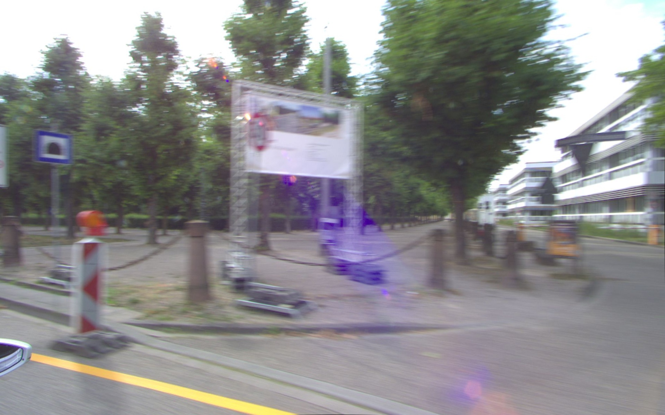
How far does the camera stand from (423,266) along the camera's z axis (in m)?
9.86

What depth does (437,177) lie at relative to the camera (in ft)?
32.0

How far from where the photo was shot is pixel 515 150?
27.3 feet

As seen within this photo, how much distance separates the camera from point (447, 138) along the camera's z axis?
802 centimetres

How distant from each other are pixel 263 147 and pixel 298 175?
1.77 metres

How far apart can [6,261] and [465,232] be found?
12865mm

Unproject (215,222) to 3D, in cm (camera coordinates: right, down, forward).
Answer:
(-1367, 95, 3976)

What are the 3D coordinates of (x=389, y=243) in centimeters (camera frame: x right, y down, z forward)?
(296, 150, 1783)

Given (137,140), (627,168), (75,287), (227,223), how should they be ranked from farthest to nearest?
1. (227,223)
2. (627,168)
3. (137,140)
4. (75,287)

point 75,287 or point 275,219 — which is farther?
point 275,219

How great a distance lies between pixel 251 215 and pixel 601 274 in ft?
109

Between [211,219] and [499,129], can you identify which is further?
[211,219]

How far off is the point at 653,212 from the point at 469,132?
82.5 feet

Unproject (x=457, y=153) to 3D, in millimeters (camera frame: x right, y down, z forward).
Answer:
(3245, -1517, 8840)

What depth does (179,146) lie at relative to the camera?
16.0 metres

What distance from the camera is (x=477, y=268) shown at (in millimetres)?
9402

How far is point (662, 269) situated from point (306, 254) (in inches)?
433

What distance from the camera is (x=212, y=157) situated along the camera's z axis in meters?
21.5

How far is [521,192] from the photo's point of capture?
7074 cm

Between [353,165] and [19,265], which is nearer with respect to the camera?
[353,165]

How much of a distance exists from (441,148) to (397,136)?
167cm

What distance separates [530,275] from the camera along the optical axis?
28.6 feet

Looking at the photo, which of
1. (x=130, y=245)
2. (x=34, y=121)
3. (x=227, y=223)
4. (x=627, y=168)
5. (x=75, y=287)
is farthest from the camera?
(x=227, y=223)
